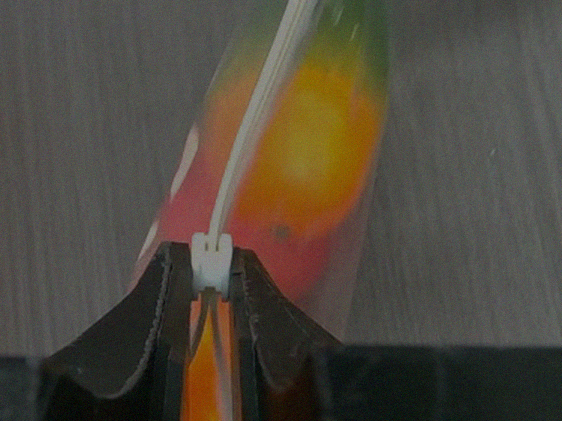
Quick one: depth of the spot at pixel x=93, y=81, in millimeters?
around 428 mm
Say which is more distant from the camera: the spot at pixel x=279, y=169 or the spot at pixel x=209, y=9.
the spot at pixel x=209, y=9
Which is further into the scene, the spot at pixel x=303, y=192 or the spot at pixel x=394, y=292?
the spot at pixel x=394, y=292
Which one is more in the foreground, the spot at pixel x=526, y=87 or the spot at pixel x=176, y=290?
the spot at pixel x=176, y=290
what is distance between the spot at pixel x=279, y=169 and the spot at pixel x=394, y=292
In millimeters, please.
around 203 mm
